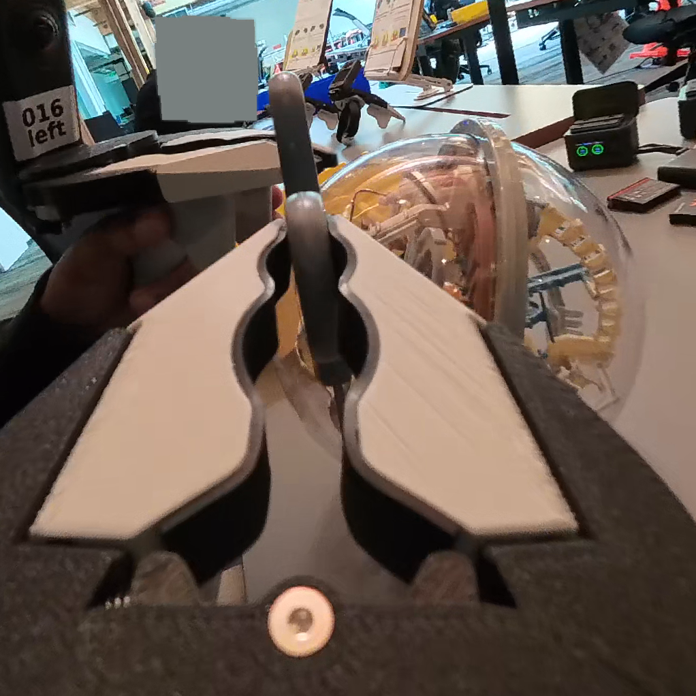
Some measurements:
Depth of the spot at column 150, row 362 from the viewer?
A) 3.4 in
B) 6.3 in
A
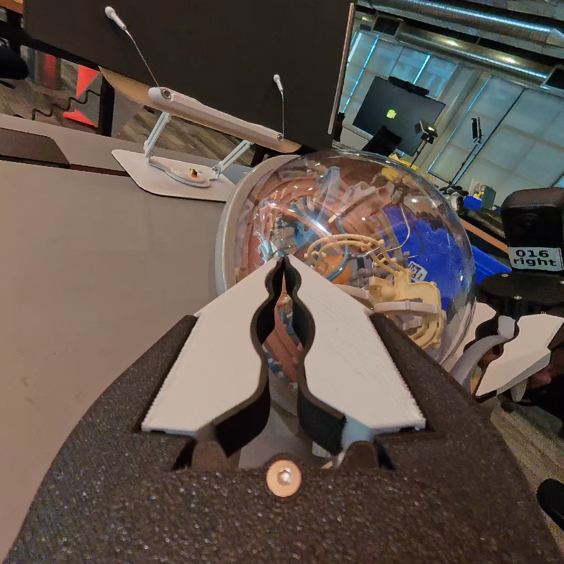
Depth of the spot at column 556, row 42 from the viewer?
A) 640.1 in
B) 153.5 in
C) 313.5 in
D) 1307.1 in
B
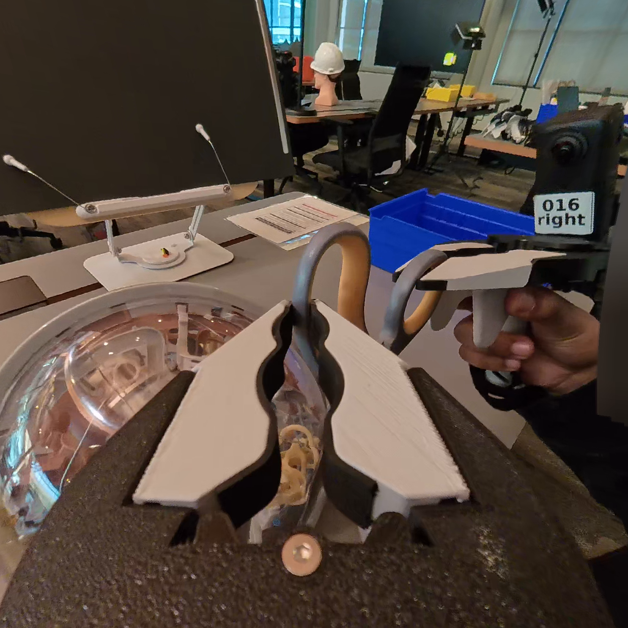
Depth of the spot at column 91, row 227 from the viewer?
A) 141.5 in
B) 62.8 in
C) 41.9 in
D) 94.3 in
D
